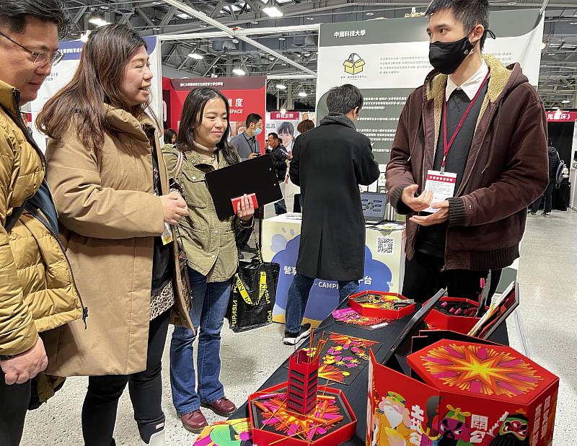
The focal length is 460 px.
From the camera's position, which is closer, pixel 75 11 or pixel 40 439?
pixel 40 439

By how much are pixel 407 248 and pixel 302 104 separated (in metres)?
24.9

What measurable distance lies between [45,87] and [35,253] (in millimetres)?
4089

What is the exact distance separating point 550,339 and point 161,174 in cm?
301

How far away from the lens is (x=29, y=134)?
1.05 meters

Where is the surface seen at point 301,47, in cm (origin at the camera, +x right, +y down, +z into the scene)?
(36, -481, 1255)

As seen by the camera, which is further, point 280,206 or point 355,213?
point 280,206

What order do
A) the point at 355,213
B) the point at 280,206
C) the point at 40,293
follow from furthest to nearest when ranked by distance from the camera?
the point at 280,206, the point at 355,213, the point at 40,293

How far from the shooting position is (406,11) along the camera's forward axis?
32.6 ft

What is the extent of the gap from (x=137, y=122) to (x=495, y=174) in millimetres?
1126

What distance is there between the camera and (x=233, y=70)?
1509 centimetres

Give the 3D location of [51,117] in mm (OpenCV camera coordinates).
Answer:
(-674, -300, 1306)

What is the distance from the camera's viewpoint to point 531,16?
3336 mm

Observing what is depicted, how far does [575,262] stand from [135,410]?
5561 millimetres

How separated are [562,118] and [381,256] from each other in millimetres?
12799

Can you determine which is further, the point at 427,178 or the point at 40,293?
the point at 427,178

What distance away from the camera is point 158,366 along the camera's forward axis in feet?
5.17

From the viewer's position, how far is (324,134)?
9.03 feet

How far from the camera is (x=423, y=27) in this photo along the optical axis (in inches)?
137

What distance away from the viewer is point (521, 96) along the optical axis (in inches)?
54.9

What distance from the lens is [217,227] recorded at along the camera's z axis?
1966mm

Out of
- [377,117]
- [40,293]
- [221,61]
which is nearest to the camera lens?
[40,293]

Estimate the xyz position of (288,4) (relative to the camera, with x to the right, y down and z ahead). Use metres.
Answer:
(0.01, -4.83, 10.14)
